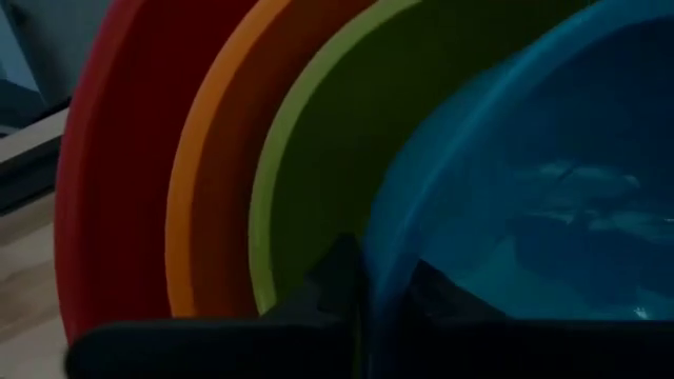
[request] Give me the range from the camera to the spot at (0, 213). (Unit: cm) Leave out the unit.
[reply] 20.2
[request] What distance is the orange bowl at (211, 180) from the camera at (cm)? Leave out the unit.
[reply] 10.5
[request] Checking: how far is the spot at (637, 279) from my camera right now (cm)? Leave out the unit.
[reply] 12.7
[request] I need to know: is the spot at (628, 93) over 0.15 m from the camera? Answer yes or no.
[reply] No.
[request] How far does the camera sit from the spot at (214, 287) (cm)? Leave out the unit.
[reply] 10.7
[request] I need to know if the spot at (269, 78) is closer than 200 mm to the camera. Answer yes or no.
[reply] Yes.
